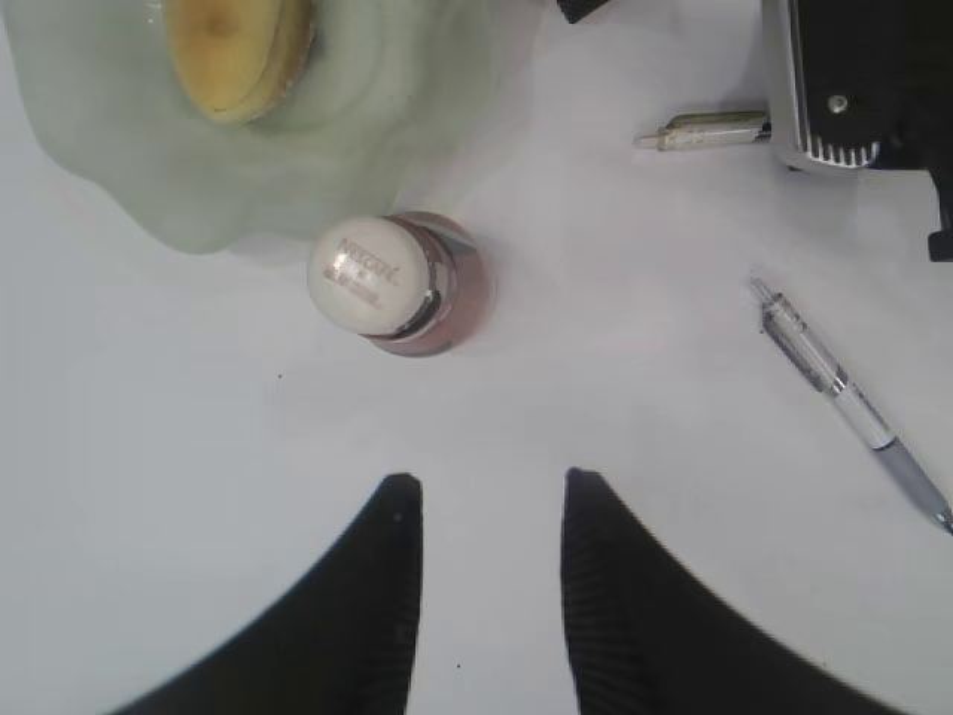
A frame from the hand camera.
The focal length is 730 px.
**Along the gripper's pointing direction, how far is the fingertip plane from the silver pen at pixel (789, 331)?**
217 mm

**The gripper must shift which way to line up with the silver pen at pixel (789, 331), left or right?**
right

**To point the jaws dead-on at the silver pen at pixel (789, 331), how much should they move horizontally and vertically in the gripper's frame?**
right: 140 mm; down: 48 mm

